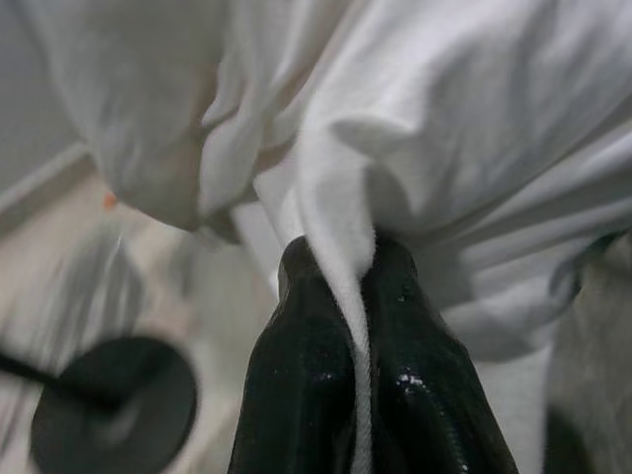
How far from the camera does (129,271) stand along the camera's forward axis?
0.93 metres

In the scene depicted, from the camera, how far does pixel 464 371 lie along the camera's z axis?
0.188ft

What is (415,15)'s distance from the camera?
3.30 inches

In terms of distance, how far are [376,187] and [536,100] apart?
0.04 metres

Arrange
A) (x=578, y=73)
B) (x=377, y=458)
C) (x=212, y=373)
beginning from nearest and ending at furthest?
(x=377, y=458), (x=578, y=73), (x=212, y=373)

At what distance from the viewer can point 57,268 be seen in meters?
0.95

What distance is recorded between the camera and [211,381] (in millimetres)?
796

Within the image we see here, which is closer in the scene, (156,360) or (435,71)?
(435,71)

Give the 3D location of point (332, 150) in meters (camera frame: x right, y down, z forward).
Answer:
(0.003, -0.016, 0.073)

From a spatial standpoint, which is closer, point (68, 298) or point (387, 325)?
point (387, 325)

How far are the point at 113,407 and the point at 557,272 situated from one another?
2.849 feet

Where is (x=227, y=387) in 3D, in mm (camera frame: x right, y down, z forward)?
(-174, 293, 787)

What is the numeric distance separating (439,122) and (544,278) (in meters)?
0.06

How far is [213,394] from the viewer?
2.576 ft

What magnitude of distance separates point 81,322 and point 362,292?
3.189 feet

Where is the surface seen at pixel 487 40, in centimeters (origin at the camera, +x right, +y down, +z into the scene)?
(3.4, -3.9, 8.0)

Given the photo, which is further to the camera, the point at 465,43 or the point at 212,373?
the point at 212,373

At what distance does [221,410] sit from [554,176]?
793 mm

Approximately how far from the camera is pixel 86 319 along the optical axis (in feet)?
2.87

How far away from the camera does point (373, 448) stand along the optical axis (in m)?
0.06

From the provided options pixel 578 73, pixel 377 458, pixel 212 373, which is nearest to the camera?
pixel 377 458

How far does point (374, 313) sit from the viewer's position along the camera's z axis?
0.06m
